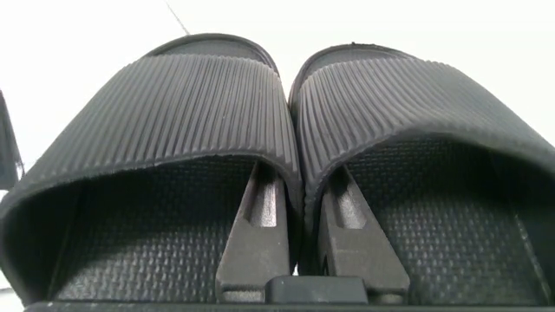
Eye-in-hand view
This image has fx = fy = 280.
Can you tell how far the point at [172, 32] is from the camera?
About 45.9 cm from the camera.

What's the range from the camera to the point at [423, 12]?
Close to 34.7 cm.

Looking at this photo, what's the depth of the point at [290, 39]?
The camera is 42.2 cm from the point at [290, 39].

Depth of the point at [450, 48] from the viewer?
33.7 cm or so.

How much distance separates the camera from the point at [515, 81]?
Estimated at 29.9 cm.

How far into the scene is the point at [453, 34], counting from the camera?
Somewhere near 33.0 cm.

Find the depth of the point at [511, 94].
That's 30.7 cm.

Please give distance of the point at [423, 12] from the point at [290, 39].
It's about 17.7 cm.

